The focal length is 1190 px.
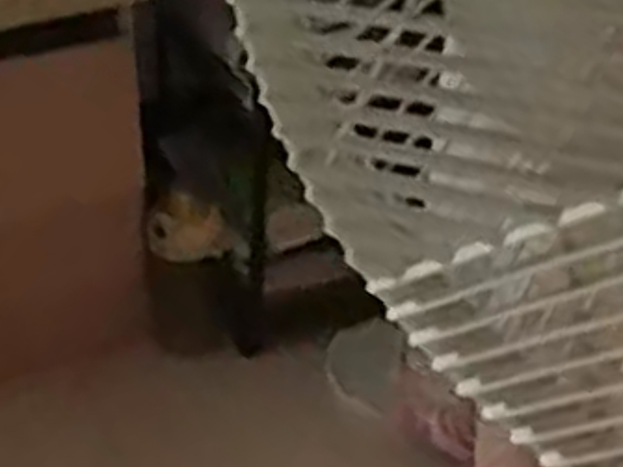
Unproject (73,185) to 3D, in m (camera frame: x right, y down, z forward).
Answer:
(-0.231, -0.046, 1.133)

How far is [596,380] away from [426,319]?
44 millimetres

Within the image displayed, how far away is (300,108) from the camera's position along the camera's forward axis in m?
0.305

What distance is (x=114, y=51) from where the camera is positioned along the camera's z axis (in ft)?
3.499

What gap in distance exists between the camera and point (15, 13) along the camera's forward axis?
1000 mm

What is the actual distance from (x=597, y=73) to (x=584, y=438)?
0.347 feet

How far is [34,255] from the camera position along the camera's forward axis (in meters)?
1.181

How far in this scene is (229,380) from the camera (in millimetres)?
1352

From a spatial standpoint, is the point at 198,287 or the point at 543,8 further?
the point at 198,287

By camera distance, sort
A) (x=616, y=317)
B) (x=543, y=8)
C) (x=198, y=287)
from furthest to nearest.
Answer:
(x=198, y=287) > (x=616, y=317) > (x=543, y=8)

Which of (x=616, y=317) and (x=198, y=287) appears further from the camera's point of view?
(x=198, y=287)

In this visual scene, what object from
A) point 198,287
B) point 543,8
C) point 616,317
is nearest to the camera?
point 543,8

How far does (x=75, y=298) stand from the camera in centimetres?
124.6

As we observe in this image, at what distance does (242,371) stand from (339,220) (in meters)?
1.049

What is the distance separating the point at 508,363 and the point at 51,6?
30.92 inches

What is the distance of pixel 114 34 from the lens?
41.47 inches

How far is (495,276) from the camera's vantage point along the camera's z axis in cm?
30.1

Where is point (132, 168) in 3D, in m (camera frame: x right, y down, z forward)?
(-0.176, -0.064, 1.158)

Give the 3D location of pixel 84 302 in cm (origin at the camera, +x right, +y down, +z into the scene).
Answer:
(-24.2, 7.4, 125.8)

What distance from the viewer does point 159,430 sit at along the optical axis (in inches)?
53.62

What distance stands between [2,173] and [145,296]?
10.18 inches

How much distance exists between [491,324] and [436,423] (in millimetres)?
838
